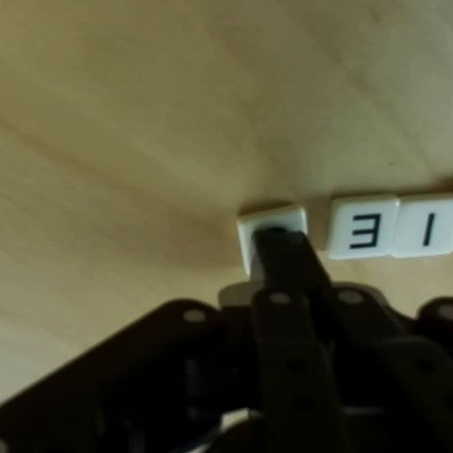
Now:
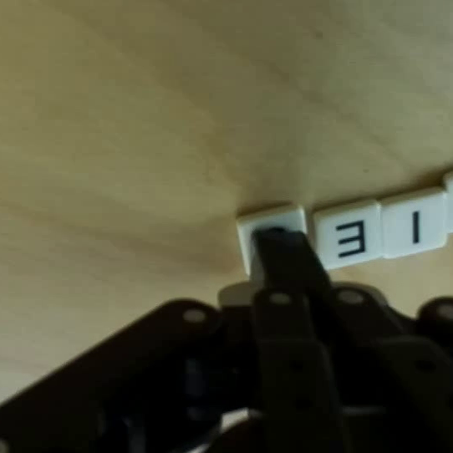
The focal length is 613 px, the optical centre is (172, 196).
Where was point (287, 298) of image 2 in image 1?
on the gripper
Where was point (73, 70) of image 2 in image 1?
[127, 6]
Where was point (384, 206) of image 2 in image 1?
[403, 203]
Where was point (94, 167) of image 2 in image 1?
[126, 114]
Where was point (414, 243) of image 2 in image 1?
[424, 246]
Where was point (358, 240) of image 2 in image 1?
[371, 233]
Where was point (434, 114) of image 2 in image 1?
out of view
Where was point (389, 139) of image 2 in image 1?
[420, 137]
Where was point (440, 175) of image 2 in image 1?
out of view
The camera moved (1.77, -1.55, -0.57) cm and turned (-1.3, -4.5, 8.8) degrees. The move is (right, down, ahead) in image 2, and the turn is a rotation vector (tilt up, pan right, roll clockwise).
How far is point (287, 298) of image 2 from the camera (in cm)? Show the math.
In image 1: it moves with the camera, so can't triangulate
Depth ~ 12.7 cm
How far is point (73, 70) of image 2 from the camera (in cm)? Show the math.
In image 1: (127, 6)
Lens distortion: small
With the camera's turn undone = (127, 6) rotated by (1.3, 4.5, -8.8) degrees = (145, -3)
Parallax in y = -3 - 70 = -73 px
Pixels from centre = -3 - 196 = -199 px
Depth = (focal length * move down - pixels from centre * move ahead) / parallax = (613 * (-1.55) - (-199) * (-0.57)) / (-73) = (-950.15 - 113.43) / (-73) = -1063.58 / (-73) = 14.6 cm
